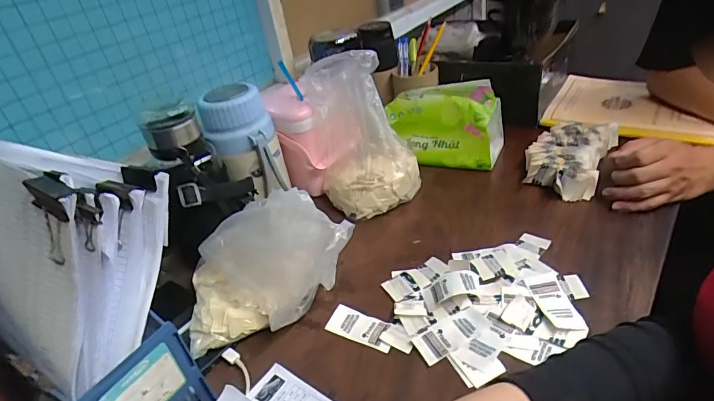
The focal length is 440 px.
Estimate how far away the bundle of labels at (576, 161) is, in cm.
67.0
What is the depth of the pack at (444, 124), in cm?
73.9
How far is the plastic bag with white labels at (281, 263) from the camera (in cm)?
49.5
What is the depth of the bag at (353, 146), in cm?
65.8
